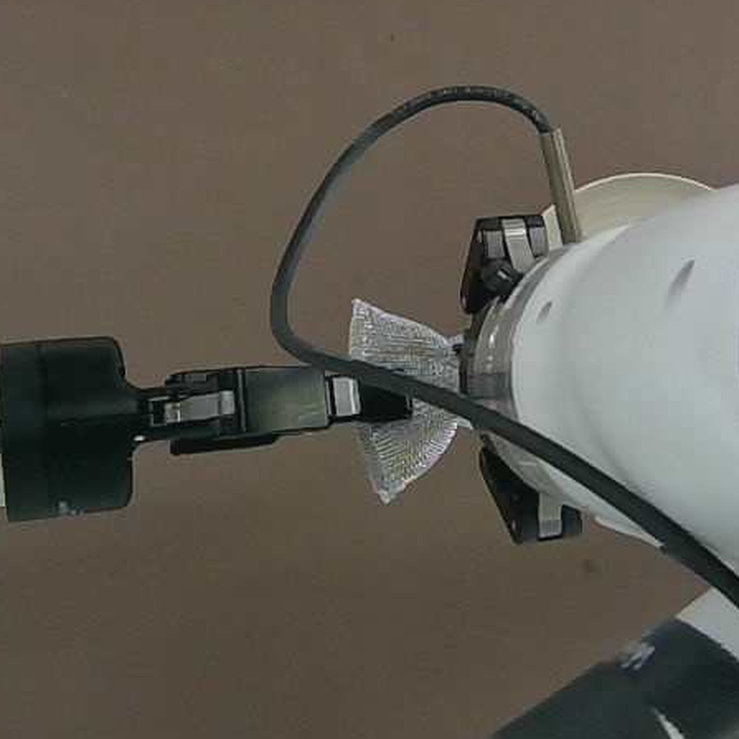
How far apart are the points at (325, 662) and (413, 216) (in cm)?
33.7
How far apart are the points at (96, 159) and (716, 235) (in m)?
0.717
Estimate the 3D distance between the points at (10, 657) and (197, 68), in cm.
46.3
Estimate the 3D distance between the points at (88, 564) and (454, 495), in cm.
27.7
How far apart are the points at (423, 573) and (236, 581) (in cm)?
13.8
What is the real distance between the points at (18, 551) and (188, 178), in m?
0.307
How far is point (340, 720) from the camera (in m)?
0.819
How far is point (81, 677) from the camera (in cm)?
82.3
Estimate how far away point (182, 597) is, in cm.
83.5
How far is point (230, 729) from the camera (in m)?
0.816
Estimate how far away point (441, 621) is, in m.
0.833
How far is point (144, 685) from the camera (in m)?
0.820
